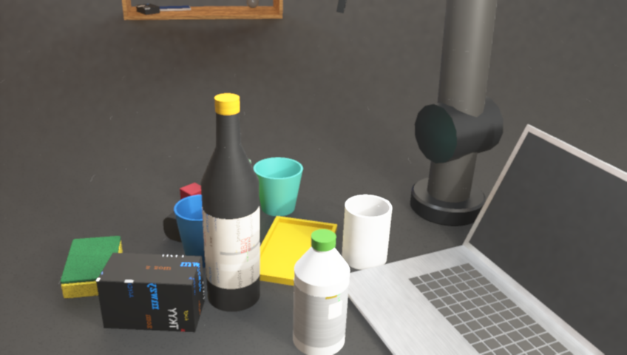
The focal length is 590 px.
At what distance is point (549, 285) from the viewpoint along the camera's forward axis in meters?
0.822

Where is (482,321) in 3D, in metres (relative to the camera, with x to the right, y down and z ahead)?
(0.230, 0.196, 0.799)

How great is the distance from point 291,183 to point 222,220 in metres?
0.286

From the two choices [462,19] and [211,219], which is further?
[462,19]

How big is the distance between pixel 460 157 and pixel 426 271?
0.223 meters

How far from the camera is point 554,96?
1.721m

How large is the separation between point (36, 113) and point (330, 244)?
3.533 ft

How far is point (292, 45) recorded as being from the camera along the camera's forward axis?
7.069 feet

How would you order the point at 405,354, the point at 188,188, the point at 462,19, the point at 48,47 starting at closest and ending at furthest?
the point at 405,354, the point at 462,19, the point at 188,188, the point at 48,47

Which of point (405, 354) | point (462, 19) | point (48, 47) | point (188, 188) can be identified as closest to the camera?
point (405, 354)

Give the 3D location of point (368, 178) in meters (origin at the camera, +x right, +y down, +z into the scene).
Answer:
(0.113, 0.002, 1.203)

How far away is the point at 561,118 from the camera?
5.103 ft

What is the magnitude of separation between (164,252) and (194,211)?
0.279ft

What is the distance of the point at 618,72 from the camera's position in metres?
1.977

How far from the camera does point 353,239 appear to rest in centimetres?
90.1

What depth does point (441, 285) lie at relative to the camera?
0.868 m

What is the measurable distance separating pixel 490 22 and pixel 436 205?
0.322 m

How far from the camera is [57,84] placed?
167.1 centimetres

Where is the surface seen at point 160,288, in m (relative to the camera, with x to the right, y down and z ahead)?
(-0.196, 0.141, 0.747)

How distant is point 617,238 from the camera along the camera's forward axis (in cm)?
75.6

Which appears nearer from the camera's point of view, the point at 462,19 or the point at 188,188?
the point at 462,19

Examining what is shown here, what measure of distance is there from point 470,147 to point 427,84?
2.724ft

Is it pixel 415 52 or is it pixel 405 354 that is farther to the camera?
pixel 415 52
